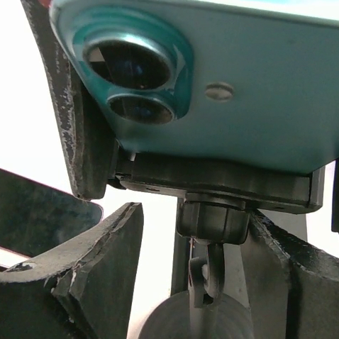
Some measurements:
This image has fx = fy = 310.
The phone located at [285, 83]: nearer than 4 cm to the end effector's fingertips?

No.

